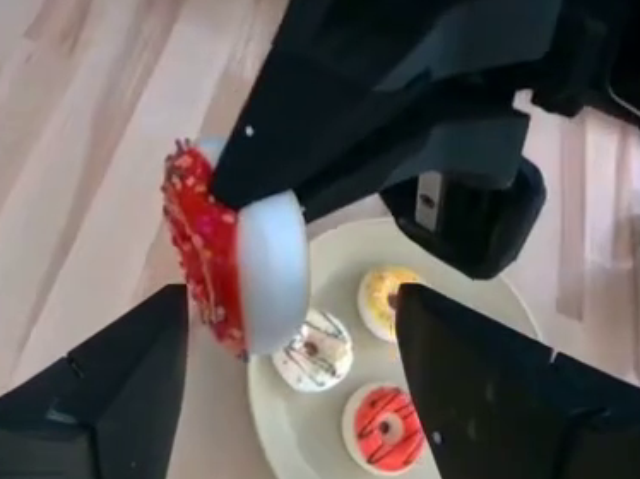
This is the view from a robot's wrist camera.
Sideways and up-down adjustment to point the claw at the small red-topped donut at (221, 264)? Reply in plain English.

About 1.6 cm left and 1.2 cm up.

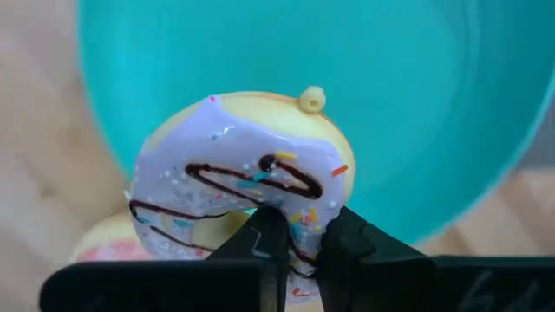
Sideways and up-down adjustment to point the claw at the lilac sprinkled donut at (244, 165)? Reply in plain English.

About 1.9 cm left and 2.7 cm up.

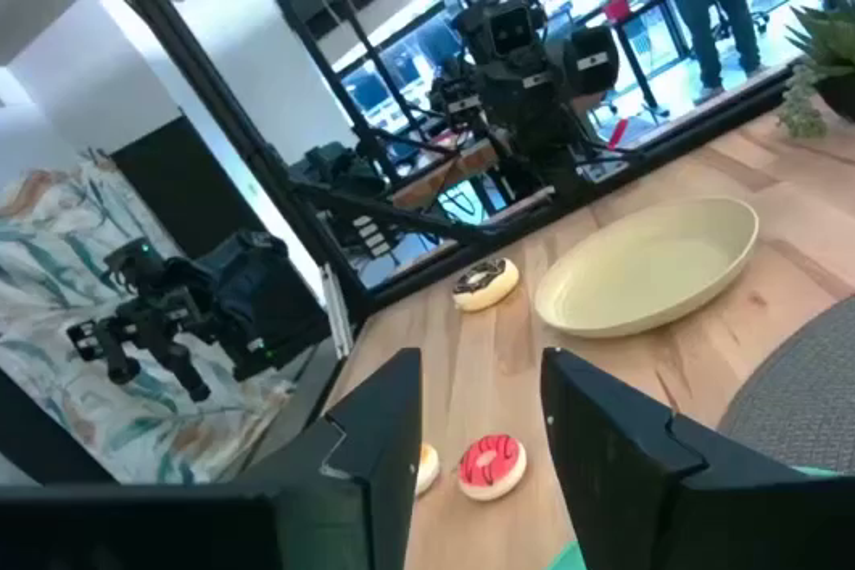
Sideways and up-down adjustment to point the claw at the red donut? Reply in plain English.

About 2.2 cm right and 17.6 cm down.

